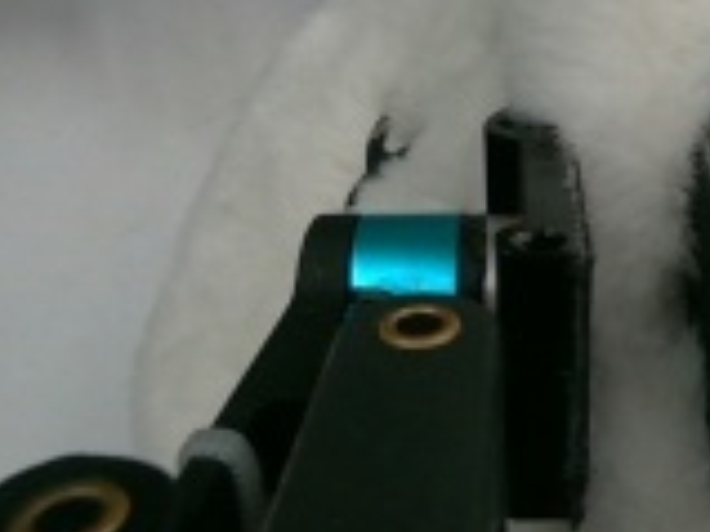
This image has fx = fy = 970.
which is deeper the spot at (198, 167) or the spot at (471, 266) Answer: the spot at (198, 167)
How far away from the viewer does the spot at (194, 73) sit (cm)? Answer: 29.2cm
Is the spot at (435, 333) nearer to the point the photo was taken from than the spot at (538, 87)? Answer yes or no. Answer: yes
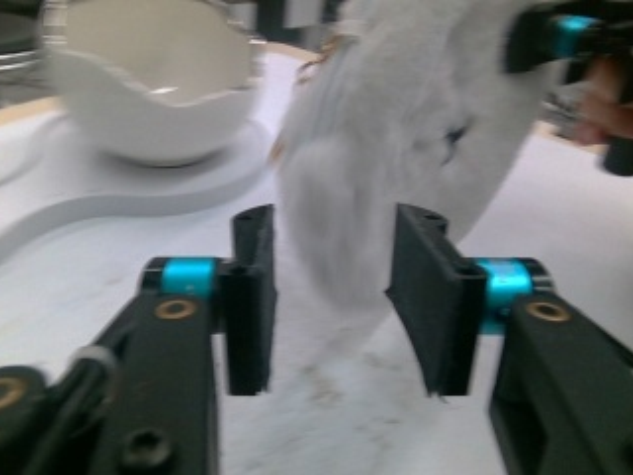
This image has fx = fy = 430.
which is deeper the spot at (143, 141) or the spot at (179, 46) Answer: the spot at (179, 46)
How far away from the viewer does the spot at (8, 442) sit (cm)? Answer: 4.8cm
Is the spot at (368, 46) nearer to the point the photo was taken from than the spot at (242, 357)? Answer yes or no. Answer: no
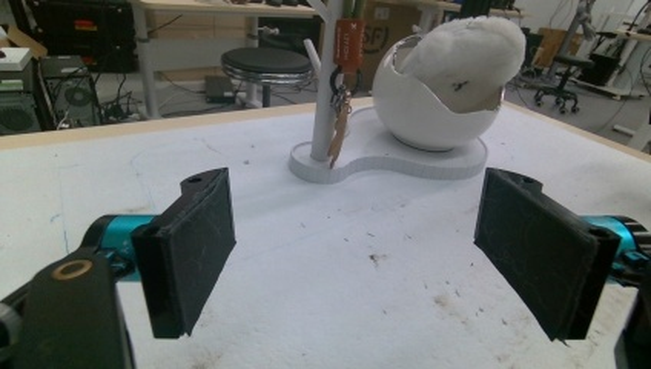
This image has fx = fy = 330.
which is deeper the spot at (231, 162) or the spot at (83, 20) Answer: the spot at (83, 20)
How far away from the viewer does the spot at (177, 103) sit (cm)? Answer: 195.8cm
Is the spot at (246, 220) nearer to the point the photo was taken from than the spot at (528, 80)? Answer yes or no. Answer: yes
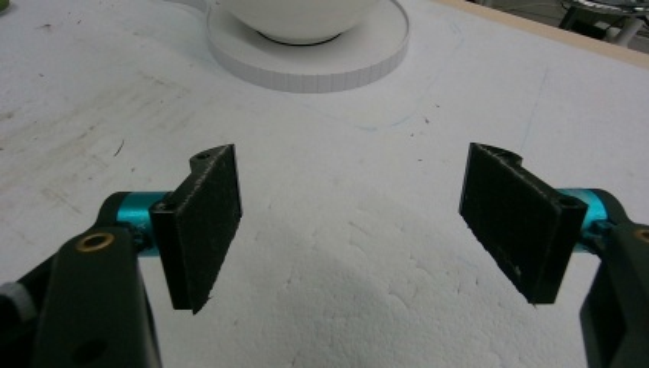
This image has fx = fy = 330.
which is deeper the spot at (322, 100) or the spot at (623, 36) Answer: the spot at (623, 36)
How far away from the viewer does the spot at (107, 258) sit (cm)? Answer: 6.4cm
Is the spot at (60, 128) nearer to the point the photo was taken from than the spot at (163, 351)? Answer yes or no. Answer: no
